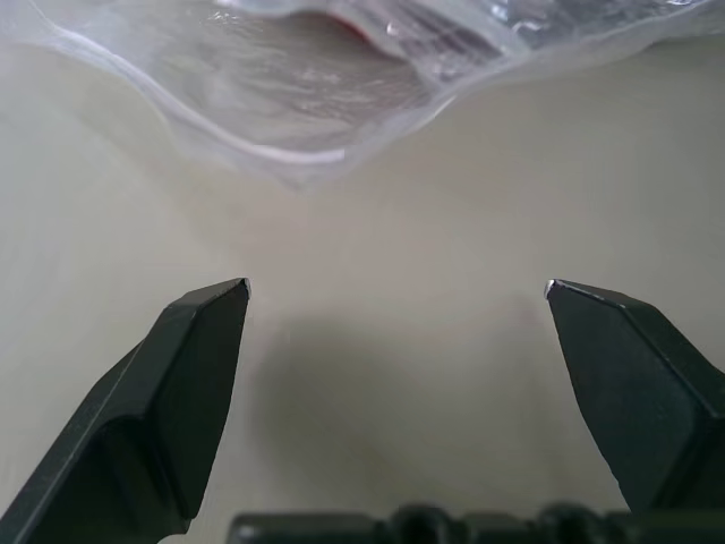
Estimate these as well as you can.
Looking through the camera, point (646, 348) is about 0.07 m away.
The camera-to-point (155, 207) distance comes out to 0.13 m.
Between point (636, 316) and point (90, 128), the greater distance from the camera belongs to point (90, 128).
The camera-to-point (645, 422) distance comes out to 0.07 m.
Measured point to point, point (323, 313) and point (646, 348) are 0.07 m apart.
